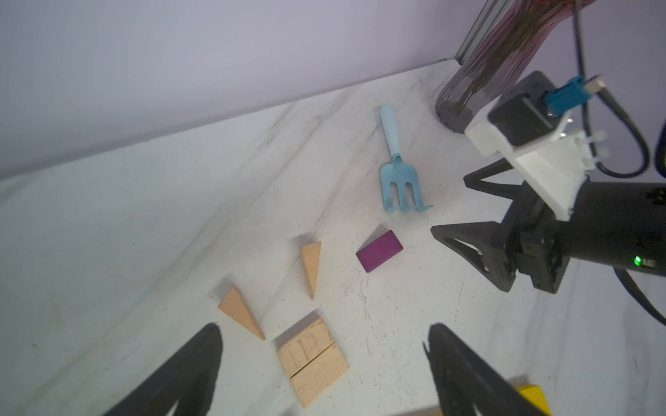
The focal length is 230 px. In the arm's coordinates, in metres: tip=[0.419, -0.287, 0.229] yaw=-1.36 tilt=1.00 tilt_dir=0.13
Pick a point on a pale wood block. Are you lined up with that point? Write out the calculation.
Pale wood block: at (313, 340)
Where the gripper would land if lowered vertically: (305, 346)
Error right in the image ~ 0.008 m
Error up in the image ~ 0.005 m
Image right, in the arm's axes = (cos(yaw), sin(yaw)) = (cos(-1.36), sin(-1.36)) = (0.209, -0.978)
Image up, in the arm's axes = (-sin(yaw), cos(yaw)) = (0.978, 0.209)
Move = error right * image right + error up * image up = 0.008 * (0.209, -0.978) + 0.005 * (0.978, 0.209) = (0.007, -0.007) m
Goal = tip + move = (0.419, -0.287) + (0.007, -0.007) = (0.426, -0.294) m
Distance to move = sqrt(0.007**2 + (-0.007)**2) = 0.010 m
Lined up (within 0.02 m)? 0.010 < 0.02, so yes
